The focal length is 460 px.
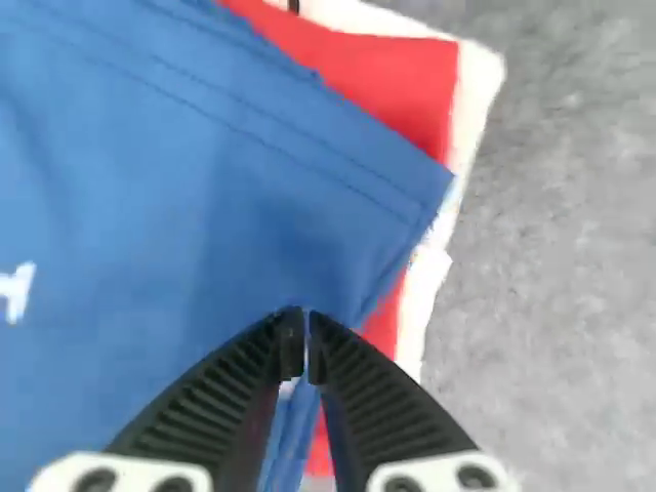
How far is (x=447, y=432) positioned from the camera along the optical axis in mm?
87

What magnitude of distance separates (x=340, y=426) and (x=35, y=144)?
11.9 cm

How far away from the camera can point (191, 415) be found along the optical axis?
0.291 feet

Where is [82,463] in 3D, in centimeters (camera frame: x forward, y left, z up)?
(7.1, 3.9, -3.3)

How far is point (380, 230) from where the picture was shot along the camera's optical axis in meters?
0.143

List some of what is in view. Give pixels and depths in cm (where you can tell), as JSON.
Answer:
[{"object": "red shirt", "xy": [379, 71], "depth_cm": 13.8}, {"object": "blue shirt", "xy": [154, 185]}, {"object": "white shirt", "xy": [477, 91], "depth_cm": 17.4}]

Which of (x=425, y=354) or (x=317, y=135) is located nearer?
(x=317, y=135)

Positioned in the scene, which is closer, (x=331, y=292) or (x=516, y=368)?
(x=331, y=292)

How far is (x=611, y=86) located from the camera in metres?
0.203

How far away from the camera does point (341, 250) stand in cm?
14.3

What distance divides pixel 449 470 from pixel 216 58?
120mm

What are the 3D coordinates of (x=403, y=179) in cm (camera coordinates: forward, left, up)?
(14.1, -2.0, 2.0)

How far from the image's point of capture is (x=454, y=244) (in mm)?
210

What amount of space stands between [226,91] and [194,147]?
0.062 ft

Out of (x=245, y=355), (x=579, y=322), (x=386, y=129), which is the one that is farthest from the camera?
(x=579, y=322)

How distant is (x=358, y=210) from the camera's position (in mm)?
141

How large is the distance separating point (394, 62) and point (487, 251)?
10.9 centimetres

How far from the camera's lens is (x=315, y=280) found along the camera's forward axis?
14.5 cm
